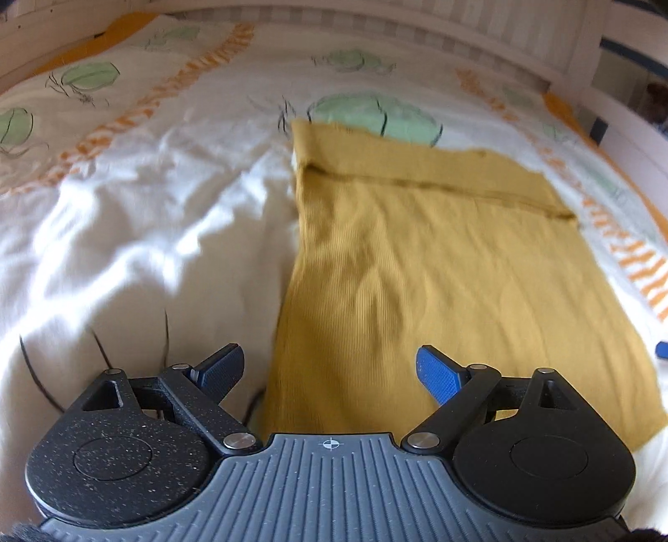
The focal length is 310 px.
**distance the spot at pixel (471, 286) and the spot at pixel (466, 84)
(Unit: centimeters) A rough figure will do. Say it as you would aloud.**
ninety-three centimetres

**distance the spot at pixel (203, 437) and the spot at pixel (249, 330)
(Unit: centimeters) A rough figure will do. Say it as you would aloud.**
eleven centimetres

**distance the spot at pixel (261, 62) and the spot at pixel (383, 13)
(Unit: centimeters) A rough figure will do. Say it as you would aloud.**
fifty-six centimetres

